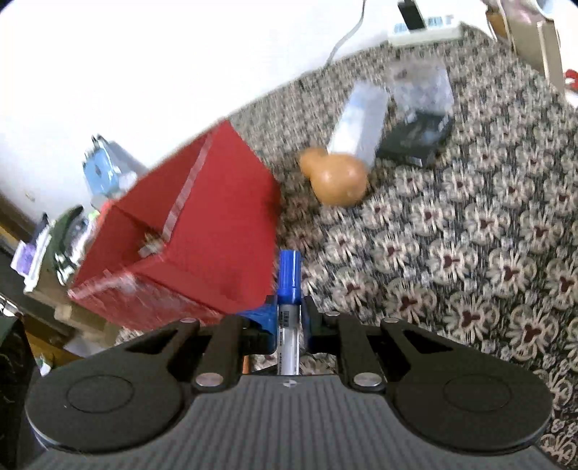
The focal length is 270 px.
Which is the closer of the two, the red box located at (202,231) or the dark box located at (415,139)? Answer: The red box.
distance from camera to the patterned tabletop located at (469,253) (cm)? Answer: Around 18.2 cm.
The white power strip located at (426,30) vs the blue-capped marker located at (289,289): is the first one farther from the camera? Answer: Yes.
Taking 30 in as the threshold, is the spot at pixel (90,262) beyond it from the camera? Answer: No.
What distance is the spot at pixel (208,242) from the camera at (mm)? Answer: Around 216 mm.
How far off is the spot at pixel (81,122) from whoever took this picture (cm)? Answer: Around 73.0 cm.
